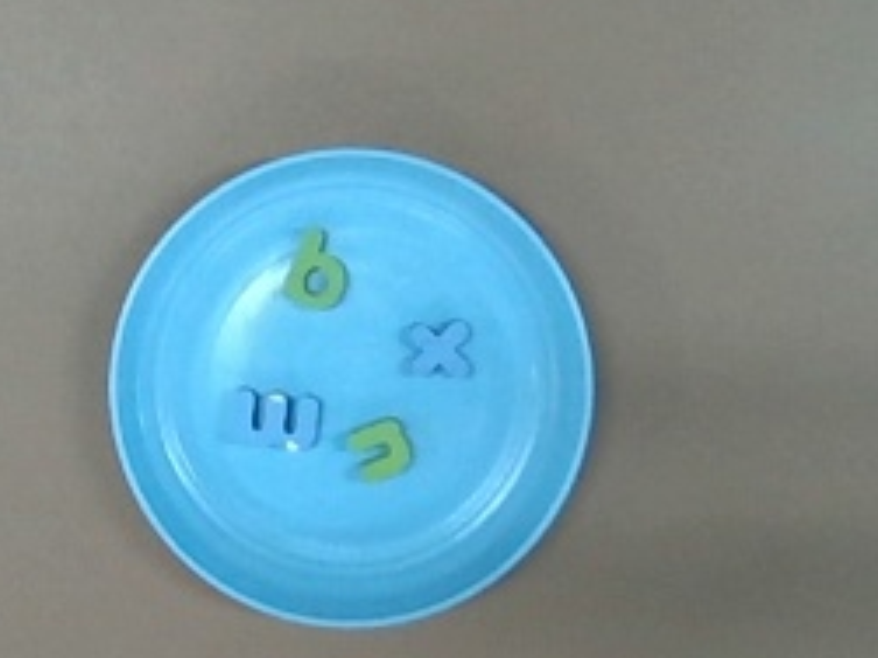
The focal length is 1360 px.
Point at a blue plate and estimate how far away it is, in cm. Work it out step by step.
Location: (351, 379)
Edge pixels: (110, 388), (592, 388)
Size in the image = 592 - 110 = 482 px
Physical size ≈ 20.0 cm
Distance from the camera = focal length × physical size / size in the image = 1360 × 20.0 / 482 = 56.4 cm
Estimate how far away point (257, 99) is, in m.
0.576
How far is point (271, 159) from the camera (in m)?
0.578
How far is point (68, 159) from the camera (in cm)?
58.1
